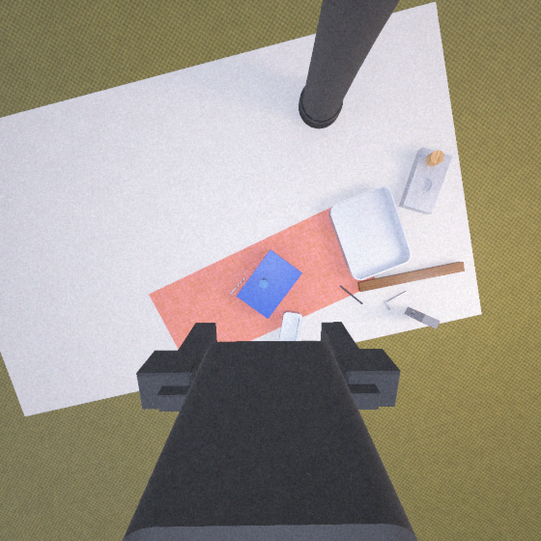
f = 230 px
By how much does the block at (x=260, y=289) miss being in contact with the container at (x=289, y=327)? 0.024 meters
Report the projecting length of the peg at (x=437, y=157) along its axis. 0.017 meters
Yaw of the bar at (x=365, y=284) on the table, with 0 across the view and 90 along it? 12 deg
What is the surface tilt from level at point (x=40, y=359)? 0 deg
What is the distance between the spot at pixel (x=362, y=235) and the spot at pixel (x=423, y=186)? 0.160 meters
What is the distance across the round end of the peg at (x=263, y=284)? 0.017 meters
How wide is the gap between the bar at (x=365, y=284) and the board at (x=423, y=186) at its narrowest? 0.118 meters
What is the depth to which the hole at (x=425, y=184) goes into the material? 0.005 meters
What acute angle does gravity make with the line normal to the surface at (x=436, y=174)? 0 deg
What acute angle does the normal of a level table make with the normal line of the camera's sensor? 6 deg
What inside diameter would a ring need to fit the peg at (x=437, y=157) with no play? 0.027 meters
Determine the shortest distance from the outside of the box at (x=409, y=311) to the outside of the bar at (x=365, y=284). 0.059 meters
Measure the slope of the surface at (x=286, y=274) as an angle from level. 0 deg
